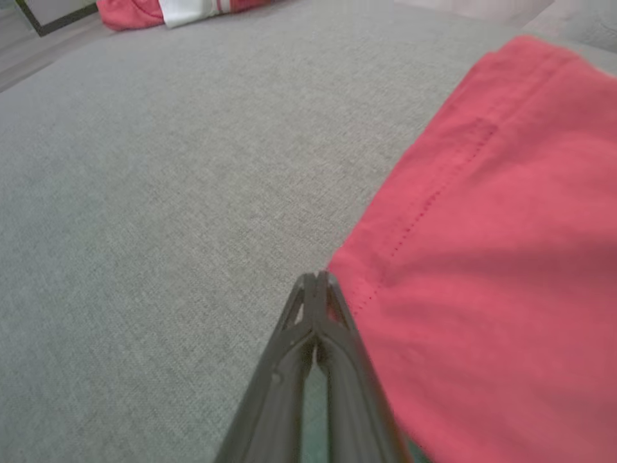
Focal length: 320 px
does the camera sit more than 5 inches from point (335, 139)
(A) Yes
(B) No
(A)
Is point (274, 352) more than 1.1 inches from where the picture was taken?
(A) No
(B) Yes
(B)
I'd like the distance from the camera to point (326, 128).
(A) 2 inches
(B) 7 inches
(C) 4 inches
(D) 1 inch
(B)
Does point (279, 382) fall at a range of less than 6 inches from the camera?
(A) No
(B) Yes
(B)
